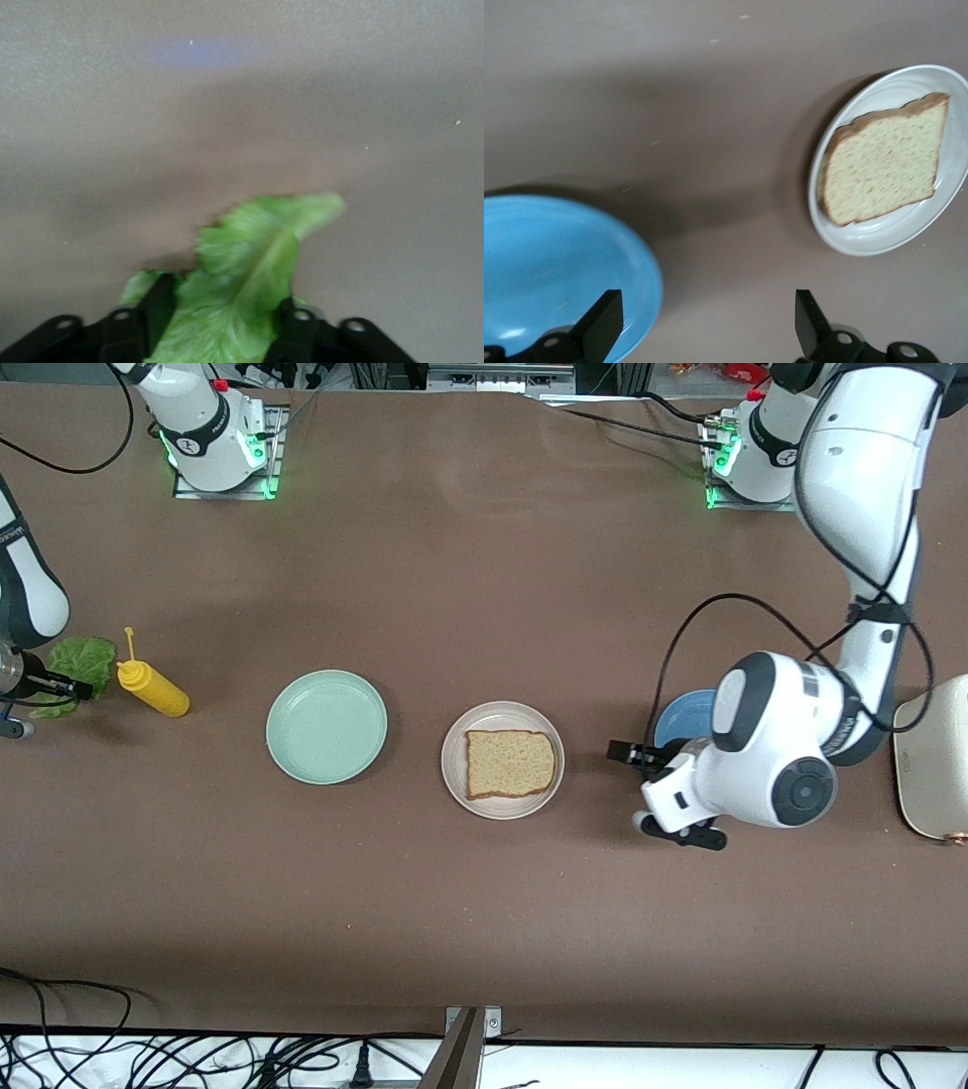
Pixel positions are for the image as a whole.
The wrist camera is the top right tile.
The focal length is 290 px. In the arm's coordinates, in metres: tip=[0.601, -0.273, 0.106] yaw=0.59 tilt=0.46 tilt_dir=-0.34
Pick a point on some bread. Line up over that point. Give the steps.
Bread: at (885, 170)
Spot straight below the gripper: (680, 201)
Gap right in the image: about 0.211 m
Gap up in the image: about 0.007 m
Image right, in the arm's axes = (cos(yaw), sin(yaw)) = (cos(0.59), sin(0.59)) = (0.831, 0.556)
Image up, in the arm's axes = (-sin(yaw), cos(yaw)) = (-0.556, 0.831)
Move = gap right * image right + gap up * image up = 0.211 * (0.831, 0.556) + 0.007 * (-0.556, 0.831) = (0.171, 0.123) m
Goal = tip + move = (0.601, -0.273) + (0.171, 0.123) = (0.772, -0.150) m
Length of the move = sqrt(0.171^2 + 0.123^2) = 0.211 m
Lined up already (within 0.02 m)? 0.211 >= 0.02, so no
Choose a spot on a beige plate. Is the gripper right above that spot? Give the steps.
Beige plate: at (877, 243)
Spot straight below the gripper: (680, 201)
Gap right in the image: about 0.220 m
Gap up in the image: about -0.086 m
Image right, in the arm's axes = (cos(yaw), sin(yaw)) = (cos(0.59), sin(0.59)) = (0.831, 0.556)
Image up, in the arm's axes = (-sin(yaw), cos(yaw)) = (-0.556, 0.831)
Move = gap right * image right + gap up * image up = 0.220 * (0.831, 0.556) + (-0.086) * (-0.556, 0.831) = (0.231, 0.051) m
Goal = tip + move = (0.601, -0.273) + (0.231, 0.051) = (0.832, -0.222) m
Length of the move = sqrt(0.231^2 + 0.051^2) = 0.237 m
Lined up (within 0.02 m)? 0.237 >= 0.02, so no
